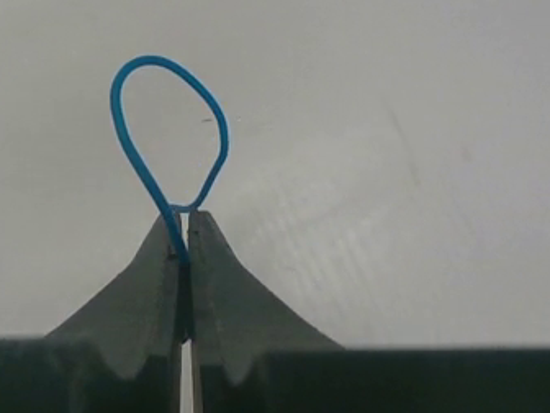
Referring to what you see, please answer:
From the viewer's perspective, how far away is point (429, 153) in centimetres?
32.7

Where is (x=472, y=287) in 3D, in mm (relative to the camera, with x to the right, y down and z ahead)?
(92, 38, 322)

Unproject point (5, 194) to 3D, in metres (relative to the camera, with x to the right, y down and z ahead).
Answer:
(-0.134, -0.006, 0.306)

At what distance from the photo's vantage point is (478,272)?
1.059 feet

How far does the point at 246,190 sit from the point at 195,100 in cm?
5.2

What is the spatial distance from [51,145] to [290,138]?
0.395 feet

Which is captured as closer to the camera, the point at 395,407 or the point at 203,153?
the point at 395,407

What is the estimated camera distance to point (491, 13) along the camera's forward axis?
33.7 cm

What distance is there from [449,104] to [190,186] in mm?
136

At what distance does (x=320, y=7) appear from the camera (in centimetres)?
33.0

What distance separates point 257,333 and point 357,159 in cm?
24.8

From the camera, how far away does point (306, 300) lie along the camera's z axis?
314mm

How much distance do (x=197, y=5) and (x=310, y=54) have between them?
0.210 ft

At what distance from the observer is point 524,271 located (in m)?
0.325

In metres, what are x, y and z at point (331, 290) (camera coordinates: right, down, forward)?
(0.026, 0.040, 0.315)

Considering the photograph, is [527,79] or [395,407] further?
[527,79]

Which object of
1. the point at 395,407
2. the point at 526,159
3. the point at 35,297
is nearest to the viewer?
the point at 395,407

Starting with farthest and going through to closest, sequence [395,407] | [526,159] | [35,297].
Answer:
[526,159] > [35,297] > [395,407]

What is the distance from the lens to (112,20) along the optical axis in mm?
319

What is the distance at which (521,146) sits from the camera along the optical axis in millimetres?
331

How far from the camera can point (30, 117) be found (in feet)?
1.019

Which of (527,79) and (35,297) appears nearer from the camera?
(35,297)

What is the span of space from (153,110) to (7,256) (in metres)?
0.102
